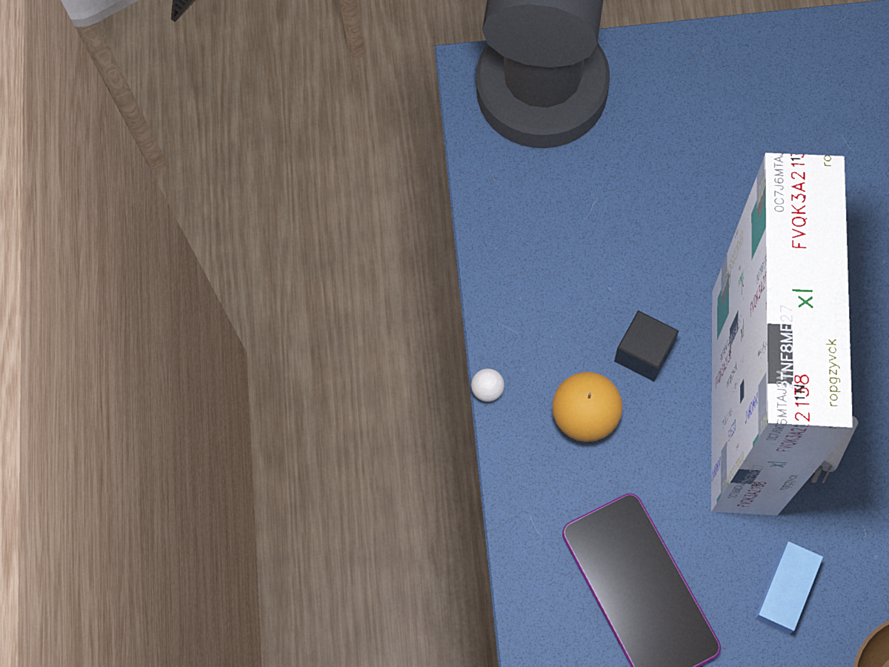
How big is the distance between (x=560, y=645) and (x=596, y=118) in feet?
1.597

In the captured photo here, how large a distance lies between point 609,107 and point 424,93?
1014mm

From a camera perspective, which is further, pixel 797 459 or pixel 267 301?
pixel 267 301

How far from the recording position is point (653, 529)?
119.4 cm

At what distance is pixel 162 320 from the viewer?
1.566 m

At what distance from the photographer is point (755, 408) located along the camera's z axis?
39.46 inches

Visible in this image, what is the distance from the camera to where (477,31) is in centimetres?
235.5

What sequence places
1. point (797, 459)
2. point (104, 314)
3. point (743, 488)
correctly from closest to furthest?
point (797, 459) < point (743, 488) < point (104, 314)

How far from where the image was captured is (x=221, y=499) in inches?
71.78

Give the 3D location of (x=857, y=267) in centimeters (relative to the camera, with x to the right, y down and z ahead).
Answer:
(37.4, -5.9, 127.5)

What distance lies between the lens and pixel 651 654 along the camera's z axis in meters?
1.159

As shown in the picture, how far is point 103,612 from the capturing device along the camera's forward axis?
3.929ft

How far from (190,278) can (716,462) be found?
81.4cm

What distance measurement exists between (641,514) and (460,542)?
89.2 cm

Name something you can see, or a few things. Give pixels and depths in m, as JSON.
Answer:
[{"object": "phone", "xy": [640, 586], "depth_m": 1.178}, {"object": "ball", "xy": [487, 385], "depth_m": 1.222}]

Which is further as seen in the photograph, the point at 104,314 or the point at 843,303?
the point at 104,314

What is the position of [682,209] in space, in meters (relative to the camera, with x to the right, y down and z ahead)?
(0.220, -0.115, 1.302)

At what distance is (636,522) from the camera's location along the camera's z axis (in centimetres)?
119.7
